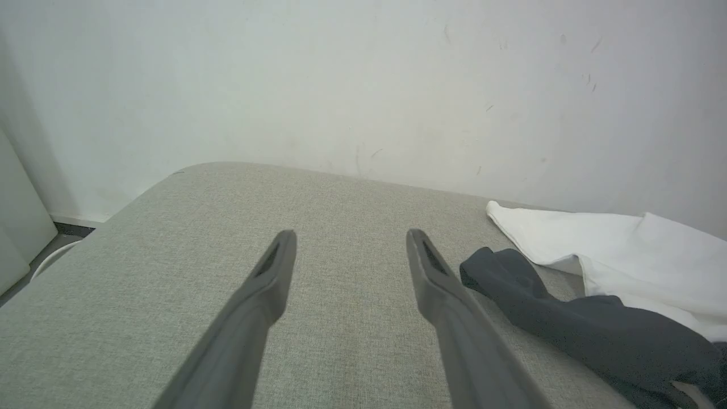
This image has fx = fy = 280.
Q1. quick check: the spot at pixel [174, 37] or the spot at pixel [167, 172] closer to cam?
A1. the spot at pixel [174, 37]

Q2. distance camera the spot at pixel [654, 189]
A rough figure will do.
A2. approx. 60 centimeters

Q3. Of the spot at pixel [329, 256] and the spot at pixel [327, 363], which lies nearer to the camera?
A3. the spot at pixel [327, 363]

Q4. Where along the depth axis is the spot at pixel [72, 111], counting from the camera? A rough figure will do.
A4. approx. 56 centimeters

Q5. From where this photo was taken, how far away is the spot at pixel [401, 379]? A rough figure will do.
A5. approx. 19 centimeters

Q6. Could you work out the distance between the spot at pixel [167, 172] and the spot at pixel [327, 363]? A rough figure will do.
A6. approx. 64 centimeters

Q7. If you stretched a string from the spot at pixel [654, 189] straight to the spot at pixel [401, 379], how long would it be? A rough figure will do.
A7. approx. 78 centimeters

